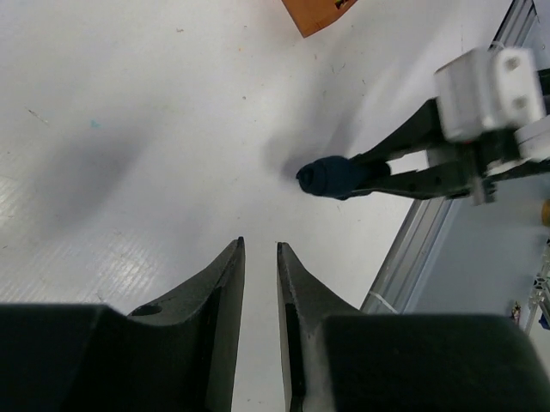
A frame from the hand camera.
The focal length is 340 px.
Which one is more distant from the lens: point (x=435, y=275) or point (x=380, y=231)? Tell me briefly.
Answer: Looks like point (x=435, y=275).
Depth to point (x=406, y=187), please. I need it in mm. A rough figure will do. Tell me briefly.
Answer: Roughly 265 mm.
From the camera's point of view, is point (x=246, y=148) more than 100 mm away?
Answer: Yes.
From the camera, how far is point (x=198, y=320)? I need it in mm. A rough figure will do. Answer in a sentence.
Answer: It's roughly 65 mm from the lens.
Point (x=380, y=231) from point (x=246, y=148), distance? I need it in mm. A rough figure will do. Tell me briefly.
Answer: approx 223 mm
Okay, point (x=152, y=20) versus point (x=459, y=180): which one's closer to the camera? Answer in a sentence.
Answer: Point (x=459, y=180) is in front.
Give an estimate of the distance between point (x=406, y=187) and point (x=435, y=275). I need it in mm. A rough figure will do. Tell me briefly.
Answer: About 317 mm apart.
